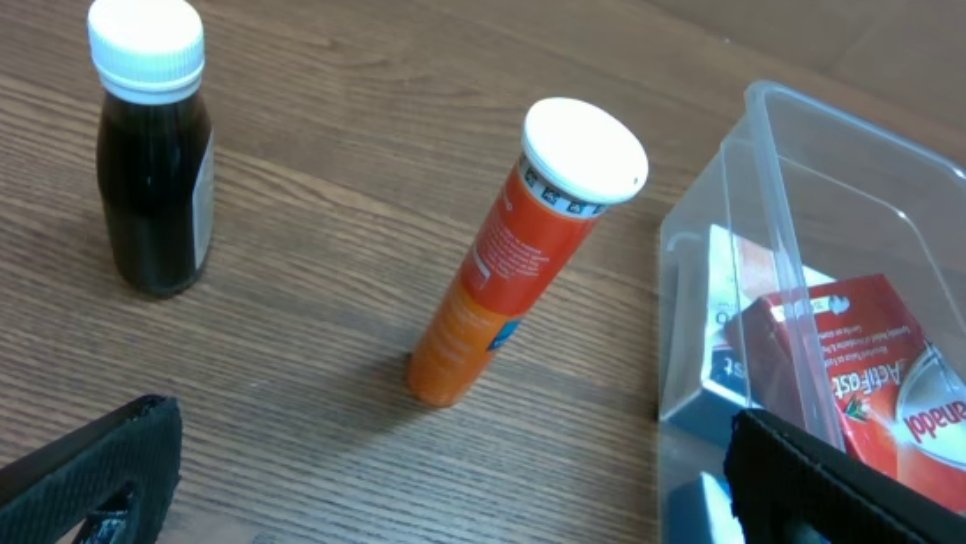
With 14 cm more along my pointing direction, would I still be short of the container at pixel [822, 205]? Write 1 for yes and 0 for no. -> 1
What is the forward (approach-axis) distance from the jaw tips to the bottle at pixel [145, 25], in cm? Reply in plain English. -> The fingertips would come level with the bottle at pixel [145, 25] after a forward move of 9.5 cm.
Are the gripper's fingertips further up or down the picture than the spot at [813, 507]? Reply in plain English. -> In the picture, the gripper's fingertips appear further up.
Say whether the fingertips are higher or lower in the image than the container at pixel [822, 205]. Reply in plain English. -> The fingertips are lower in the image.
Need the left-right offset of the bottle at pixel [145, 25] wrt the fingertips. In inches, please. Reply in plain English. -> The TCP must translate sideways to align with the bottle at pixel [145, 25], by 3.3 in left.
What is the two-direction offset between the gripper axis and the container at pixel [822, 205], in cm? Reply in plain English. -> In gripper coordinates, pointing the fingers straight at the container at pixel [822, 205] calls for a shift of 21.1 cm right and 5.9 cm down.
